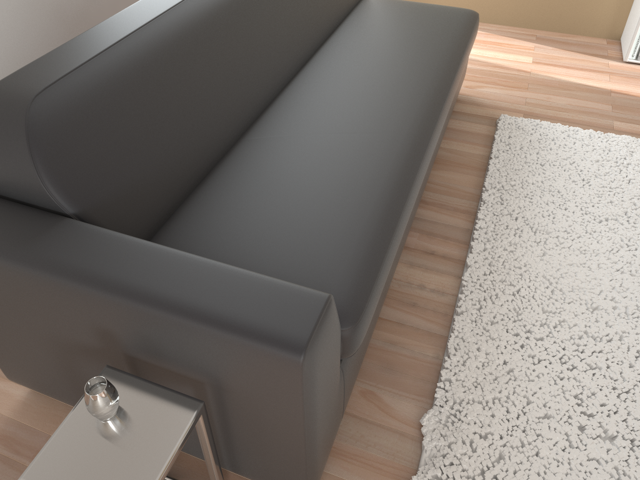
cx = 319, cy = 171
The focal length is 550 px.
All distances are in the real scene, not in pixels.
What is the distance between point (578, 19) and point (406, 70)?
6.41 feet

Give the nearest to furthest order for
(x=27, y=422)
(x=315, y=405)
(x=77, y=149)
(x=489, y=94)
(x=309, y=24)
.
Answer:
(x=315, y=405)
(x=77, y=149)
(x=27, y=422)
(x=309, y=24)
(x=489, y=94)

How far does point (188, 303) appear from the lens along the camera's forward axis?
1.01 meters

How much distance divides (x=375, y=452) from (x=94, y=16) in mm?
2157

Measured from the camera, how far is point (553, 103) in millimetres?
2840

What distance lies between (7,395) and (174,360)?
820 mm

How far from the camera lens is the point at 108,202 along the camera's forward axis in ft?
4.23

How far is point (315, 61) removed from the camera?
2.17m

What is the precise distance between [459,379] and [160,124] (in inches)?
43.1

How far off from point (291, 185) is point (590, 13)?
2754mm

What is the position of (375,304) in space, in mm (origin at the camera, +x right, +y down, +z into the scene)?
(136, 322, 1336)

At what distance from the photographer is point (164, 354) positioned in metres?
1.09

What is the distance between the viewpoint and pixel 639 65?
317cm

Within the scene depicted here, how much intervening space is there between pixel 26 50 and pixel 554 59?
2.77 m

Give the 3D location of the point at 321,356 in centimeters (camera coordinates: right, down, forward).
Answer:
(0, 34, 101)

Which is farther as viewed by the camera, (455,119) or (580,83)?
(580,83)

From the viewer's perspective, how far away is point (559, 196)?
7.20ft

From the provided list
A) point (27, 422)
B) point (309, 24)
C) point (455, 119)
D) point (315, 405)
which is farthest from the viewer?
point (455, 119)

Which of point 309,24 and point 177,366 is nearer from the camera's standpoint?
point 177,366

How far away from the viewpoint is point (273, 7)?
201 centimetres

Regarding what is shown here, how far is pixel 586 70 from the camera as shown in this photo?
312 centimetres

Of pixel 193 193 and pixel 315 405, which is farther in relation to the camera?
pixel 193 193

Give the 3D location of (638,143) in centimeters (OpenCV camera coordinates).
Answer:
(144, -13, 249)
